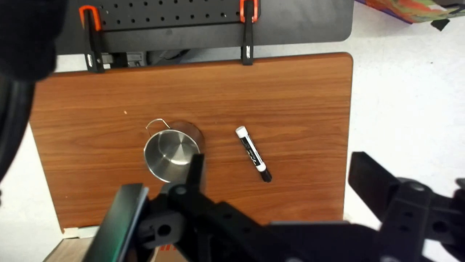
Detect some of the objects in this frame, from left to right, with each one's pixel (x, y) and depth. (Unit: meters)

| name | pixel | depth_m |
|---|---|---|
| orange and black clamp | [89, 18] | 0.461 |
| stainless steel mug | [168, 153] | 0.516 |
| black and white marker | [241, 131] | 0.494 |
| orange and black clamp | [246, 58] | 0.459 |

